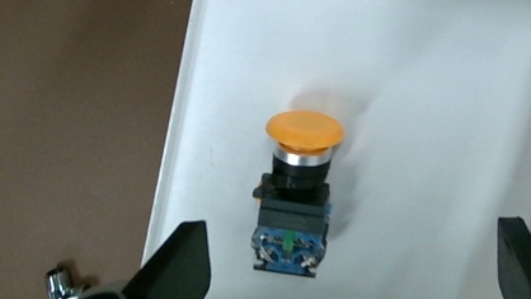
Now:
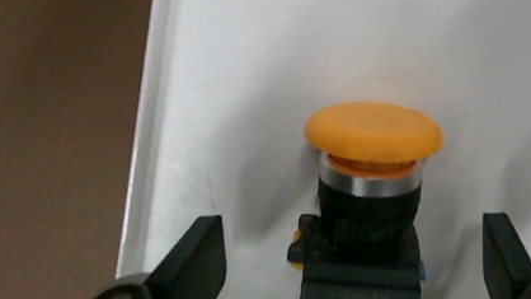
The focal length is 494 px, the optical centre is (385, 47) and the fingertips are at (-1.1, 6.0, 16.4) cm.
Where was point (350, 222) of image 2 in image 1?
[286, 178]
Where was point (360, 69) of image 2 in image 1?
[302, 90]
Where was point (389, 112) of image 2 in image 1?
[316, 118]
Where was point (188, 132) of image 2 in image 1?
[200, 121]
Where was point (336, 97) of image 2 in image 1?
[287, 106]
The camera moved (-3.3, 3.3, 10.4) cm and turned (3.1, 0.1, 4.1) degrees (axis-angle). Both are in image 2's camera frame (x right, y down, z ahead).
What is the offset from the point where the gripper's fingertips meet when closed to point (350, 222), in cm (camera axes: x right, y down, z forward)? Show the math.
Match in image 1: (286, 178)
Lens distortion: small
Corrected for the turn = (286, 178) rotated by (-3.1, -0.1, -4.1) degrees = (294, 214)
Shift in x = 294 - 350 = -56 px
Pixels from centre = 294 - 385 = -91 px
Depth = (focal length * move right - pixels from centre * move ahead) / shift = (494 * (-3.3) - (-91) * 10.4) / (-56) = (-1630.2 - (-946.4)) / (-56) = -683.8 / (-56) = 12.2 cm
Right of the camera = (x - centre x) * depth / focal length = (350 - 385) * 12.2 / 494 = -0.9 cm
Down from the camera = (y - centre y) * depth / focal length = (222 - 47) * 12.2 / 494 = 4.3 cm
Offset = (right, down, depth) - fingertips = (-0.9, 4.3, 12.2) - (-1.1, 6.0, 16.4) = (0.2, -1.7, -4.2) cm
Would closing now pinch that exact spot? no
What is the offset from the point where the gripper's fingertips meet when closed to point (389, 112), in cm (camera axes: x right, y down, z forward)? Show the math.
Match in image 1: (316, 118)
Lens distortion: small
Corrected for the turn = (316, 118) rotated by (-3.1, -0.1, -4.1) degrees = (321, 150)
Shift in x = 321 - 389 = -68 px
Pixels from centre = 321 - 385 = -64 px
Depth = (focal length * move right - pixels from centre * move ahead) / shift = (494 * (-3.3) - (-64) * 10.4) / (-68) = (-1630.2 - (-665.6)) / (-68) = -964.6 / (-68) = 14.2 cm
Right of the camera = (x - centre x) * depth / focal length = (389 - 385) * 14.2 / 494 = 0.1 cm
Down from the camera = (y - centre y) * depth / focal length = (112 - 47) * 14.2 / 494 = 1.9 cm
Offset = (right, down, depth) - fingertips = (0.1, 1.9, 14.2) - (-1.1, 6.0, 16.4) = (1.2, -4.1, -2.2) cm
Would closing now pinch that exact spot? no
